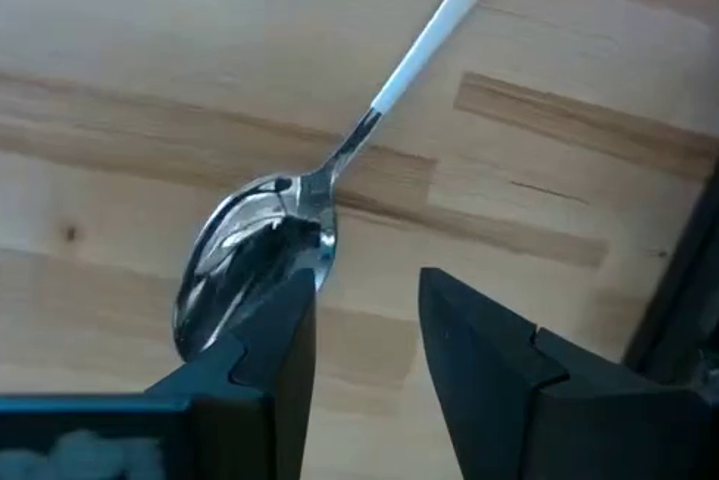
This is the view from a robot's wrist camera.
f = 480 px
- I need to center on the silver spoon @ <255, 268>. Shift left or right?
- Left.
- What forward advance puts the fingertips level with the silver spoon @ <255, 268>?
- Approximately 3.7 cm.
